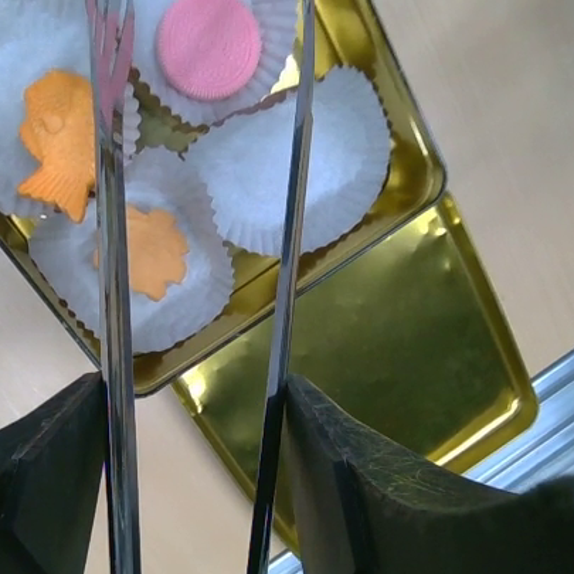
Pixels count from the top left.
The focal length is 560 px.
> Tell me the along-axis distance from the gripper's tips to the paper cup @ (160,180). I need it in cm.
Approximately 12.1cm.
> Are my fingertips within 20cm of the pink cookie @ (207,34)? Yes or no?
Yes.
